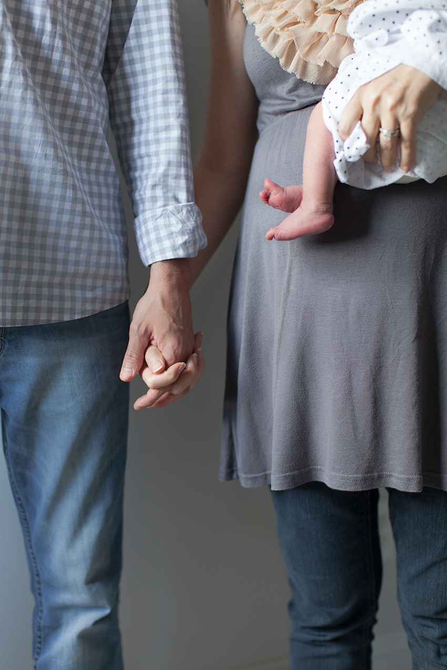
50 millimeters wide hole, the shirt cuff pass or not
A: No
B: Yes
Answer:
A
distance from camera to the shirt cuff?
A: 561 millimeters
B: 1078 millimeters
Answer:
B
